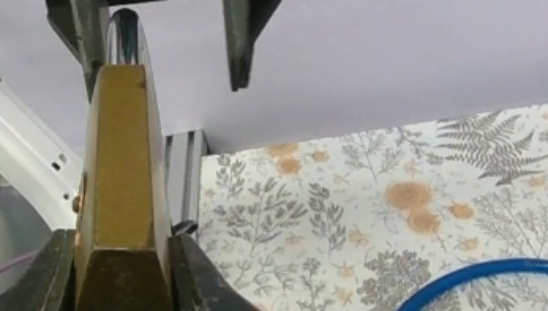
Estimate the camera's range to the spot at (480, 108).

From where the picture was taken, the spot at (480, 108) is about 0.910 m away.

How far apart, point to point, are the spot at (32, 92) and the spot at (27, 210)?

The 3D distance between the spot at (32, 92) and the spot at (27, 210) comes to 0.155 m.

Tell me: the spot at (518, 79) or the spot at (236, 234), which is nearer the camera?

Between the spot at (518, 79) and the spot at (236, 234), the one more in the foreground is the spot at (236, 234).

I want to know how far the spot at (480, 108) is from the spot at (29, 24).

The distance of the spot at (480, 108) from the spot at (29, 24) is about 0.565 m.

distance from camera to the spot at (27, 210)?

In camera coordinates, the spot at (27, 210) has a depth of 0.838 m.

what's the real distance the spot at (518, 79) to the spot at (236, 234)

From the spot at (518, 79) to the spot at (236, 234) it is 0.393 m.

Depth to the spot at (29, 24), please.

The distance from the camera to the spot at (29, 24) is 0.790 m.

